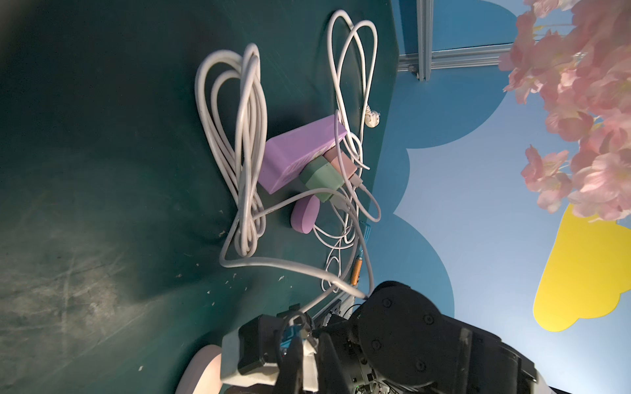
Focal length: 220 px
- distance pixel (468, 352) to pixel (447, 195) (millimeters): 653
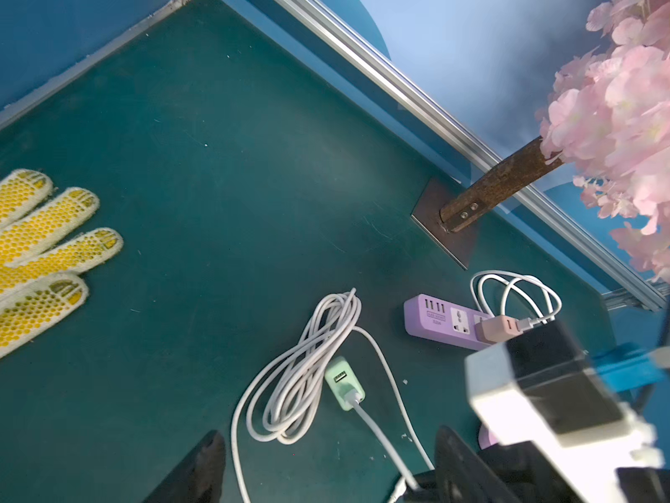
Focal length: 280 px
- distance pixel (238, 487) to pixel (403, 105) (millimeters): 573
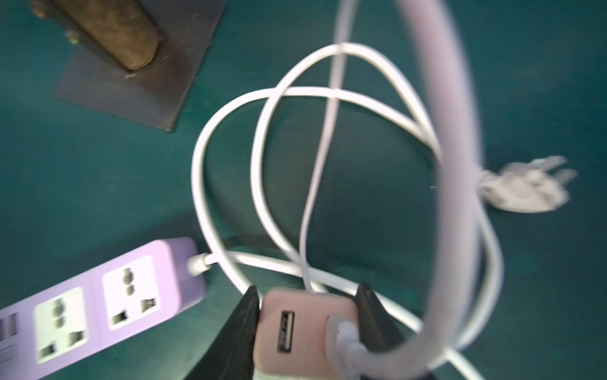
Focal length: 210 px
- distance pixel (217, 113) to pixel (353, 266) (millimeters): 172
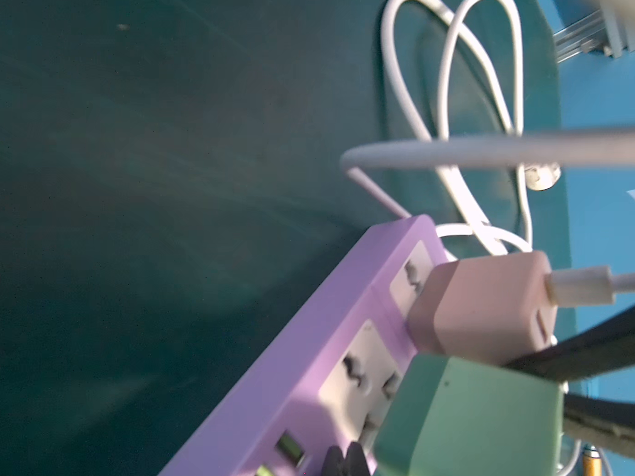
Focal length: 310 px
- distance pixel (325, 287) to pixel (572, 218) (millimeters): 550
